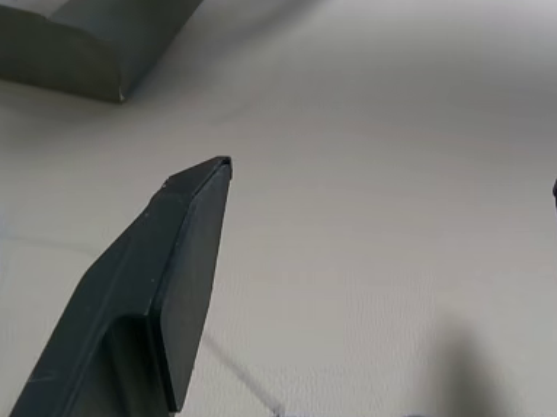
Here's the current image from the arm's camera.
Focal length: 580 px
distance camera pixel (541, 278)
A: 33.2cm
B: 49.9cm
C: 14.7cm
D: 22.0cm
C
Need depth of pixel (418, 298) from the camera.
A: 14.2cm
B: 19.9cm
C: 10.2cm
A
What depth does the camera see pixel (547, 395) at?
A: 3.6cm
B: 23.7cm
C: 12.6cm
D: 6.7cm
C
Can you tell how far pixel (162, 268) is from the camera?
A: 13.8cm
B: 5.8cm
C: 21.4cm
D: 8.9cm
D
how far is pixel (418, 298) from pixel (399, 297) in real life
0.5cm.
Are the camera and pixel (399, 297) less than 30cm apart?
A: Yes
B: No
A
Tell me the distance between the camera and pixel (109, 166).
A: 24.1cm
B: 17.0cm
C: 34.1cm
D: 12.0cm
B
